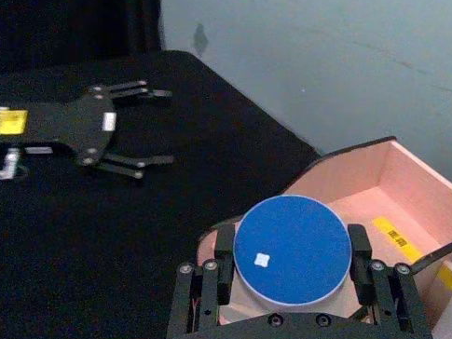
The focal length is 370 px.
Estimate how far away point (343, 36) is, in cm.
44.8
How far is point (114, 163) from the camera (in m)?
0.310
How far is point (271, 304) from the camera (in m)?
0.131
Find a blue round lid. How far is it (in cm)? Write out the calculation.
Location: (292, 245)
Endpoints: (234, 250), (350, 250)
Size in the image = 350 − 234 = 116 px
Physical size ≈ 4.6 cm
Distance = focal length × physical size / size in the image = 370 × 4.6 / 116 = 14.7 cm
